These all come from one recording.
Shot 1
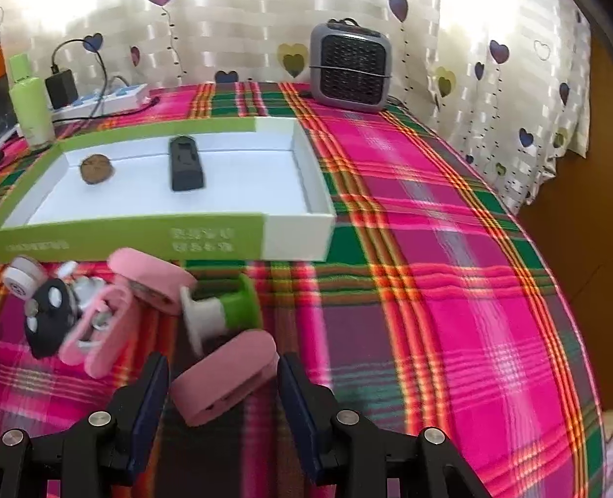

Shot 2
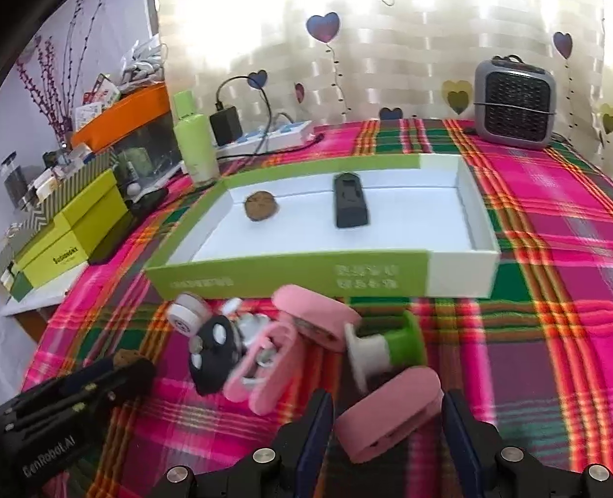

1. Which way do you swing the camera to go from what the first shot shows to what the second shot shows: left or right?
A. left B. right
A.
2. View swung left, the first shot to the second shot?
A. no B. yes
B.
